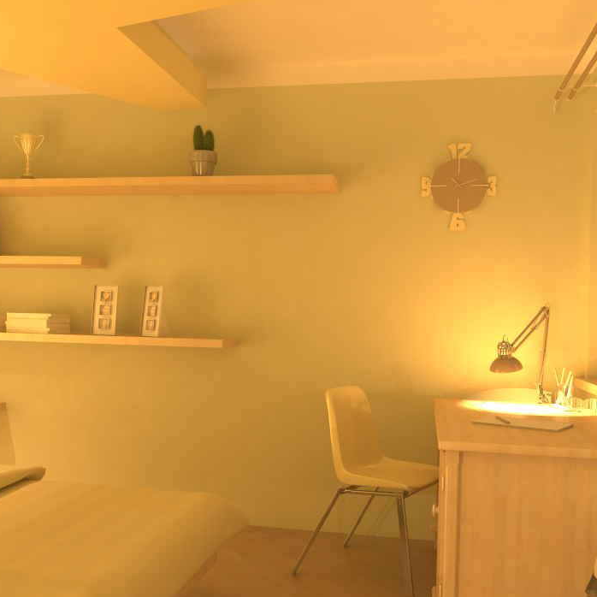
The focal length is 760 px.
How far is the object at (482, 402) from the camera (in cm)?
344.0
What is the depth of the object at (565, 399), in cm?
333.6
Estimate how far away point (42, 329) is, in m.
4.060
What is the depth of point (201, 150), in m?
3.782
